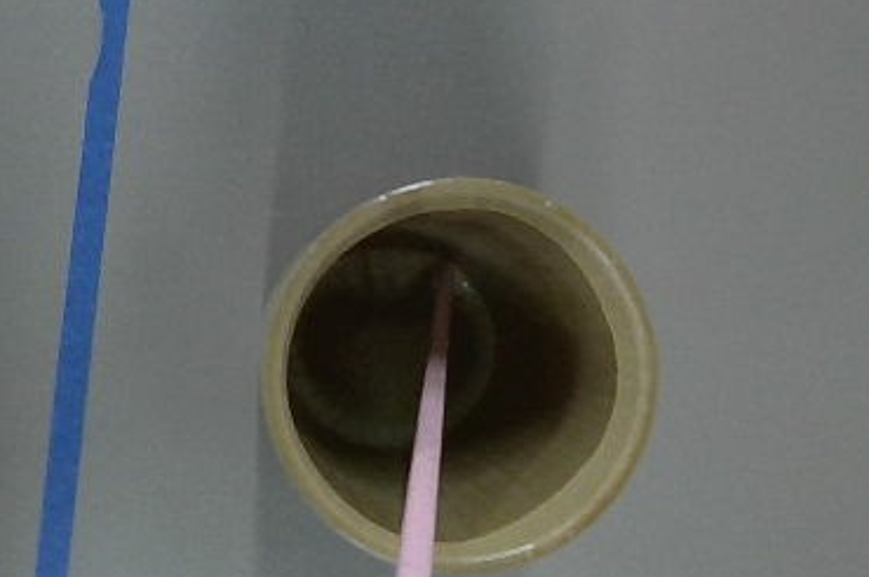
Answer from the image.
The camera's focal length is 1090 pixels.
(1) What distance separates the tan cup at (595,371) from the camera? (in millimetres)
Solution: 243 millimetres or so.
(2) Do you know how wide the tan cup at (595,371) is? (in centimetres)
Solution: The tan cup at (595,371): about 8.0 centimetres.
